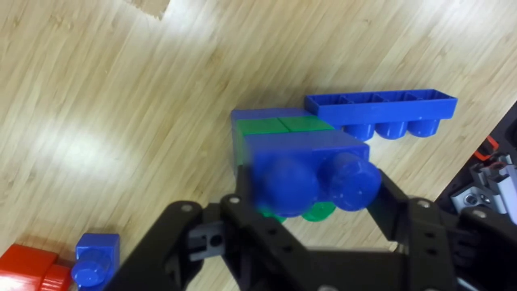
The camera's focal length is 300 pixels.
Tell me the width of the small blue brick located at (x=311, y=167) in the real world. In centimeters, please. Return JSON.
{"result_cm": 6.1}

